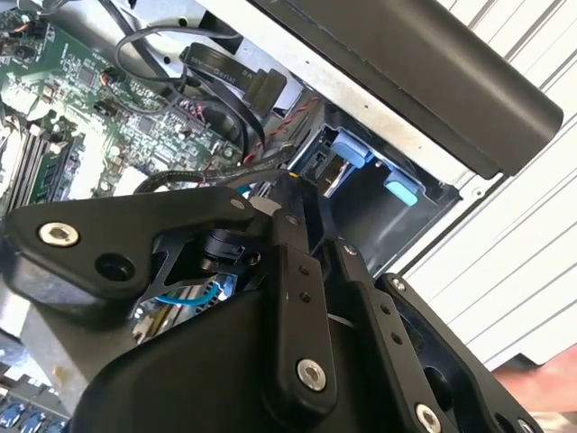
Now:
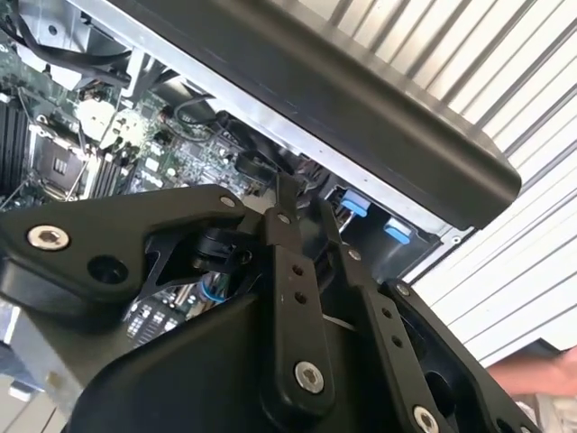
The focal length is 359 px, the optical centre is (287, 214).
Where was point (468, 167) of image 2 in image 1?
[499, 89]
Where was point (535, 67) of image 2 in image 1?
[529, 33]
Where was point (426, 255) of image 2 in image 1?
[437, 220]
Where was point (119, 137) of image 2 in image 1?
[52, 110]
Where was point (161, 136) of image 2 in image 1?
[104, 106]
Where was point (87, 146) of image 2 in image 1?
[9, 118]
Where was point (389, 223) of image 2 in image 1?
[392, 178]
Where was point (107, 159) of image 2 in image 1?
[33, 133]
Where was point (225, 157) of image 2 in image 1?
[182, 133]
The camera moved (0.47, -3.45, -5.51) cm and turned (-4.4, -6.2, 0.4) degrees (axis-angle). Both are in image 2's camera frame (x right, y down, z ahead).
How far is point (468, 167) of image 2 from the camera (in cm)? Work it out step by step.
Same point in image 1: (499, 89)
Lens distortion: small
Corrected for the turn = (499, 89) rotated by (4.4, 6.2, -0.4) degrees = (562, 44)
Shift in y = 44 - 167 = -123 px
Pixels from centre = 44 - 214 = -170 px
Depth = (focal length * move down - pixels from centre * move ahead) / shift = (359 * (-3.45) - (-170) * (-5.51)) / (-123) = (-1238.55 - 936.7) / (-123) = -2175.25 / (-123) = 17.7 cm
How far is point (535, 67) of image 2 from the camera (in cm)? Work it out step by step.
Same point in image 1: (529, 33)
Lens distortion: small
Corrected for the turn = (529, 33) rotated by (4.4, 6.2, -0.4) degrees = (602, -23)
Shift in y = -23 - 67 = -90 px
Pixels from centre = -23 - 214 = -237 px
Depth = (focal length * move down - pixels from centre * move ahead) / shift = (359 * (-3.45) - (-237) * (-5.51)) / (-90) = (-1238.55 - 1305.87) / (-90) = -2544.42 / (-90) = 28.3 cm
